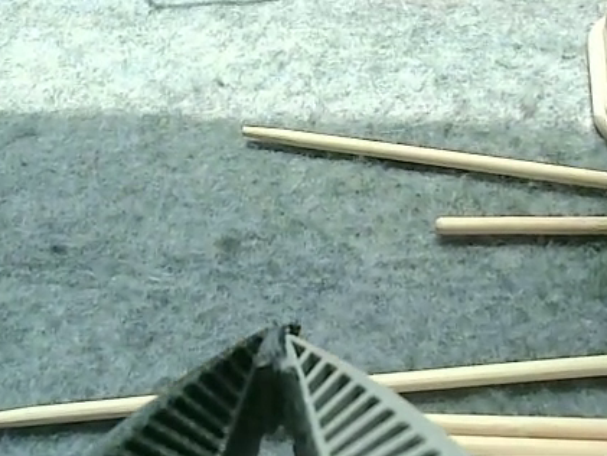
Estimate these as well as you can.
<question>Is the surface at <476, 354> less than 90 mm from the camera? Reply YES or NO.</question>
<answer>NO</answer>
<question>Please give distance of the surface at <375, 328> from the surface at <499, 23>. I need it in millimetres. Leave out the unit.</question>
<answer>144</answer>
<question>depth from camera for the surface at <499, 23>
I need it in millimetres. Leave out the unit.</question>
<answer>266</answer>
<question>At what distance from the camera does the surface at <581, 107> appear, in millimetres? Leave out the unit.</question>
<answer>235</answer>
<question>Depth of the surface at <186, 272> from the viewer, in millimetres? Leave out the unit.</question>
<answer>218</answer>
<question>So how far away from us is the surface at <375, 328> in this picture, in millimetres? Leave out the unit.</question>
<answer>197</answer>
